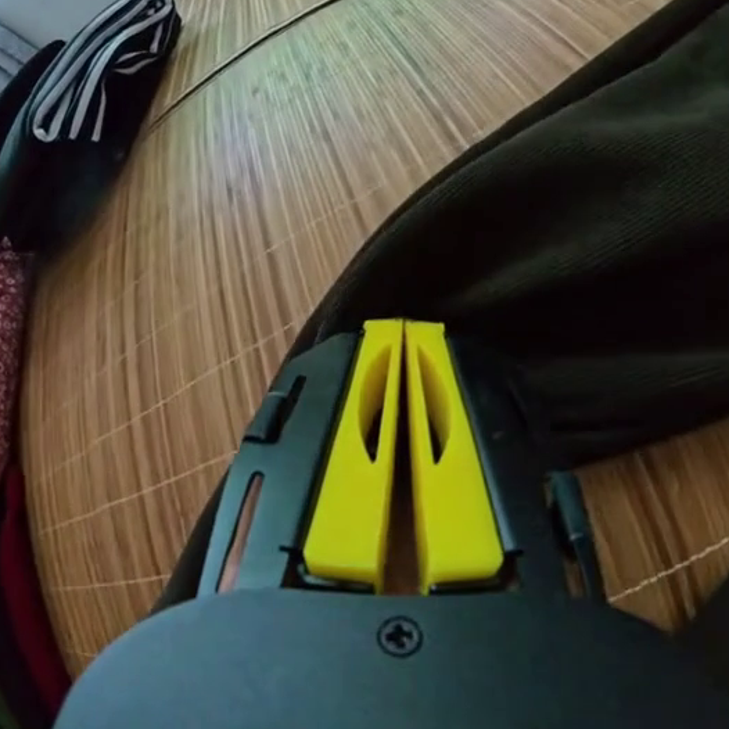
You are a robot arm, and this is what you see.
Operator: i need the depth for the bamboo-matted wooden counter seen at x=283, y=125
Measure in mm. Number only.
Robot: 283
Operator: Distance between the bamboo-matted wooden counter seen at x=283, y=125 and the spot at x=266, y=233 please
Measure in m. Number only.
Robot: 0.106
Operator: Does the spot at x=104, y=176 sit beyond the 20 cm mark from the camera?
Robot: Yes.
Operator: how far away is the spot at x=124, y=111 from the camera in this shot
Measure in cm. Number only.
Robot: 38.9
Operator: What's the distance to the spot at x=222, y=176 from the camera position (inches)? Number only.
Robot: 11.9
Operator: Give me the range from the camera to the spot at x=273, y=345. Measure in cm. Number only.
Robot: 23.9
